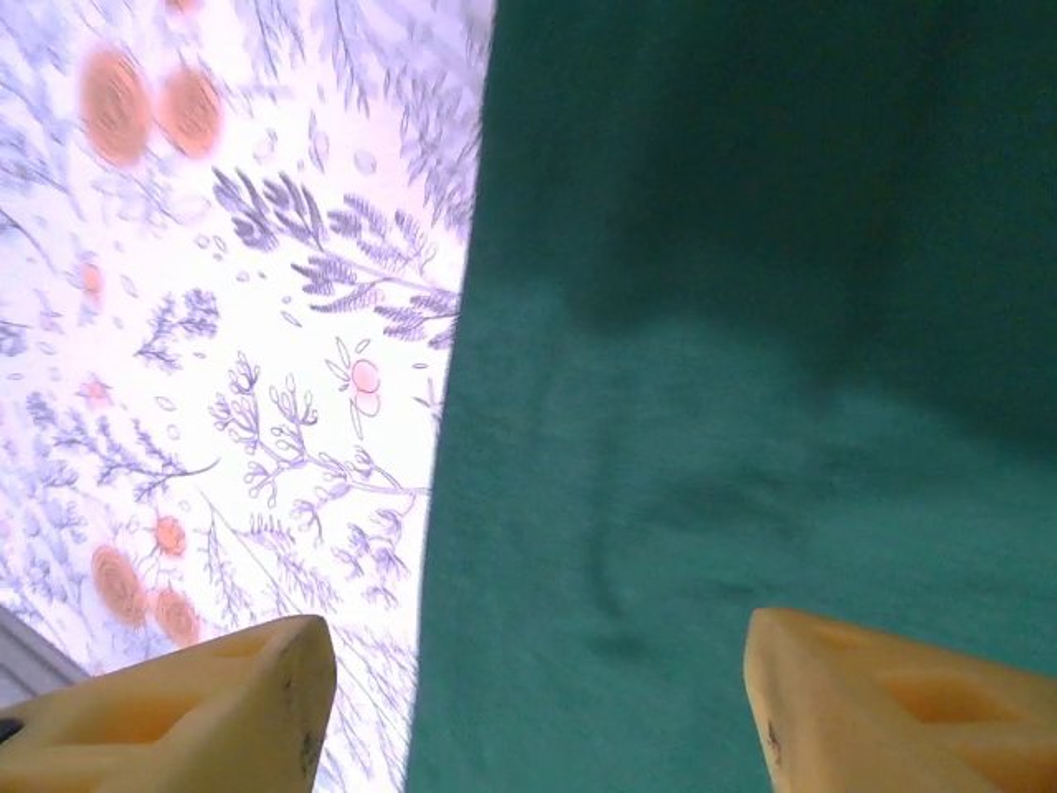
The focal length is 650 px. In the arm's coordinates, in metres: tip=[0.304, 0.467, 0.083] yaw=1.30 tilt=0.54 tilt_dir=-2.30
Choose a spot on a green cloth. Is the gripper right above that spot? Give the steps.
Green cloth: at (753, 364)
Spot straight below the gripper: (679, 487)
Error right in the image ≈ 0.016 m
Error up in the image ≈ 0.031 m
Image right, in the arm's axes = (cos(yaw), sin(yaw)) = (cos(1.30), sin(1.30)) = (0.267, 0.964)
Image up, in the arm's axes = (-sin(yaw), cos(yaw)) = (-0.964, 0.267)
Move = error right × image right + error up × image up = 0.016 × (0.267, 0.964) + 0.031 × (-0.964, 0.267) = (-0.026, 0.024) m
Target = tip + move = (0.304, 0.467) + (-0.026, 0.024) = (0.278, 0.491) m
Length of the move = √((-0.026)² + 0.024²) = 0.035 m
Lined up (within 0.02 m)? 0.035 ≥ 0.02, so no
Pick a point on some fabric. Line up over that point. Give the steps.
Fabric: at (236, 177)
Spot straight below the gripper: (679, 487)
Error right in the image ≈ -0.141 m
Error up in the image ≈ 0.082 m
Image right, in the arm's axes = (cos(yaw), sin(yaw)) = (cos(1.30), sin(1.30)) = (0.267, 0.964)
Image up, in the arm's axes = (-sin(yaw), cos(yaw)) = (-0.964, 0.267)
Move = error right × image right + error up × image up = -0.141 × (0.267, 0.964) + 0.082 × (-0.964, 0.267) = (-0.117, -0.114) m
Target = tip + move = (0.304, 0.467) + (-0.117, -0.114) = (0.187, 0.353) m
Length of the move = √((-0.117)² + (-0.114)²) = 0.163 m
Lined up to begin with (within 0.02 m)? 0.163 ≥ 0.02, so no
